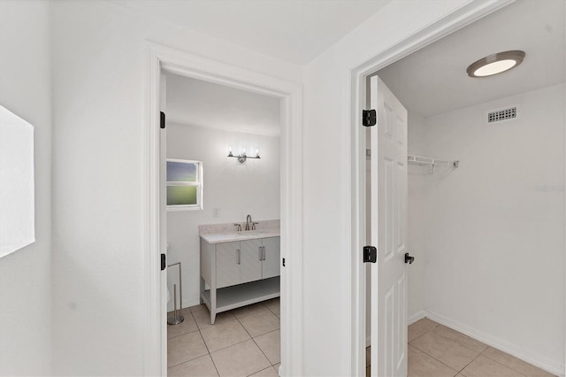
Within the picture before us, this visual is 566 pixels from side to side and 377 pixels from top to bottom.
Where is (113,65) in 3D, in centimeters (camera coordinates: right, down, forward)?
(-77, -56, 108)

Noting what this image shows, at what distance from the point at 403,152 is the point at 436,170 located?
1249 mm

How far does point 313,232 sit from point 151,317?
1.00 meters

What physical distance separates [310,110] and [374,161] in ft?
1.95

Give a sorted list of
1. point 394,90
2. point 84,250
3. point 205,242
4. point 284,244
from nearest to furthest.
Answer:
point 84,250 < point 284,244 < point 394,90 < point 205,242

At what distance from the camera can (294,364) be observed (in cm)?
165

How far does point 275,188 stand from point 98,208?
2885 mm

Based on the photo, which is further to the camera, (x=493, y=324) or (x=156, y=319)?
(x=493, y=324)

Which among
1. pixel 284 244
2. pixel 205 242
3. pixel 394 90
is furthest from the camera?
pixel 205 242

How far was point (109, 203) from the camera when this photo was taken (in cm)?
107

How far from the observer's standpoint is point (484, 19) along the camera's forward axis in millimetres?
1193

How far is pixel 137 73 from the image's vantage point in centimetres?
113

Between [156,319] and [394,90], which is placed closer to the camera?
[156,319]

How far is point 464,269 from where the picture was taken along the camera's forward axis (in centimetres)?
242

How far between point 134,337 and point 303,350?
42.8 inches

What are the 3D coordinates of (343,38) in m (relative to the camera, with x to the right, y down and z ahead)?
(0.35, -0.86, 1.35)

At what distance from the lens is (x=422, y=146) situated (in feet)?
8.98

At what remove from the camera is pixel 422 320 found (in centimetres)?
264

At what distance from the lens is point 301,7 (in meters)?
1.13

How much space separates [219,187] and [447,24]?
9.64ft

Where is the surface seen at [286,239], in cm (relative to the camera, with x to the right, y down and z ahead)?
(3, 36, 168)

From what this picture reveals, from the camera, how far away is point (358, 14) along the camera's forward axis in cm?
117

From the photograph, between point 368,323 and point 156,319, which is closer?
point 156,319
